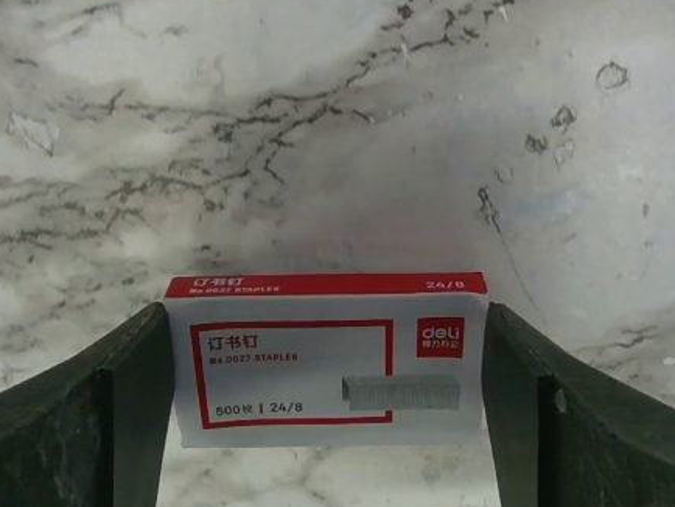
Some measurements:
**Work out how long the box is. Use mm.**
64 mm

